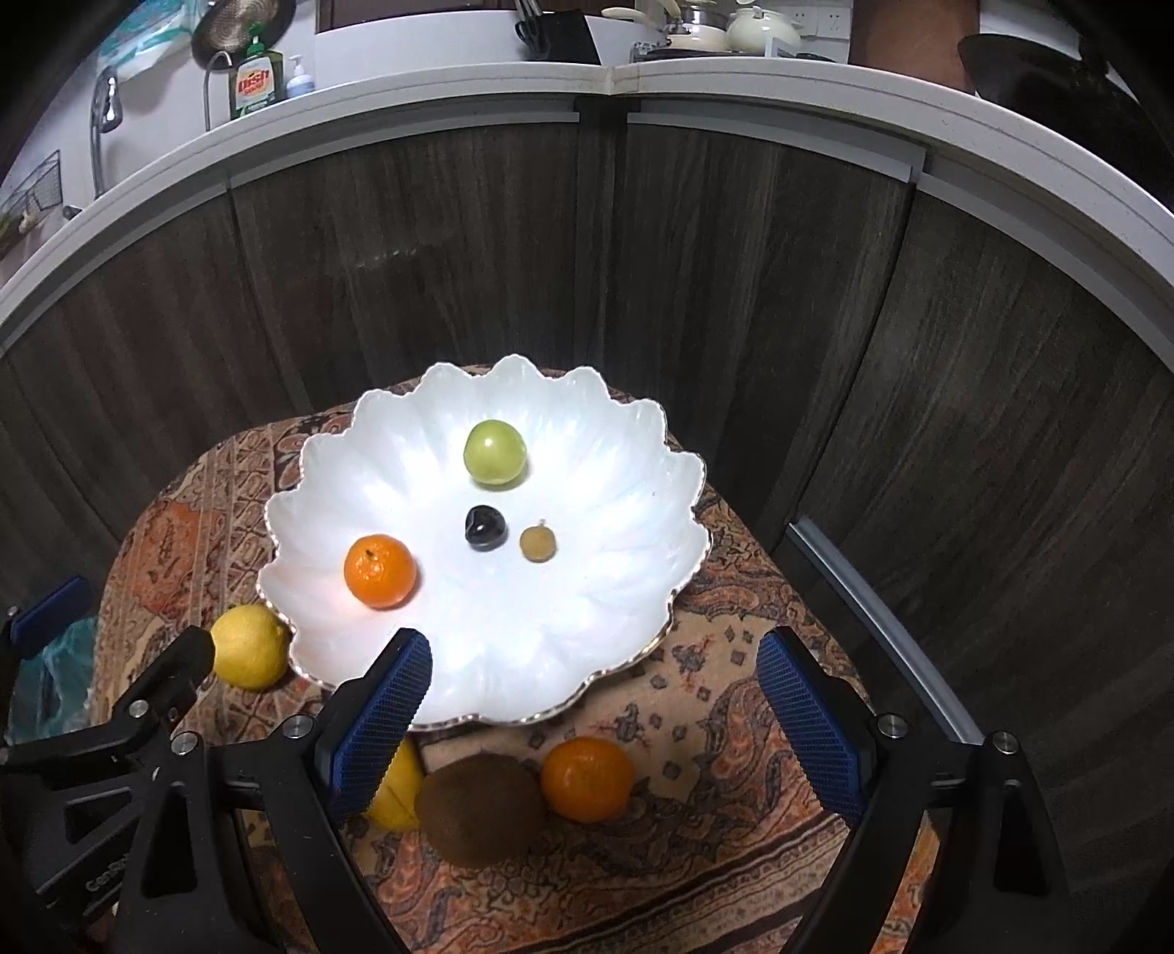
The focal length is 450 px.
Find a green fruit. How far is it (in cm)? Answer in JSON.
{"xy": [495, 448], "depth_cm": 31.8}
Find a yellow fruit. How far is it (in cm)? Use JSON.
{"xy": [246, 637], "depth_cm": 20.4}
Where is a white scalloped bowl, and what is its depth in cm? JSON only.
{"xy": [519, 637], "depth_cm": 26.5}
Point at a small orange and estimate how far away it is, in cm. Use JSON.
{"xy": [588, 776], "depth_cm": 18.6}
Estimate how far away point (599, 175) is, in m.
0.456
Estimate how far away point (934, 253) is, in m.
0.193
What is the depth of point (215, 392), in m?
0.397
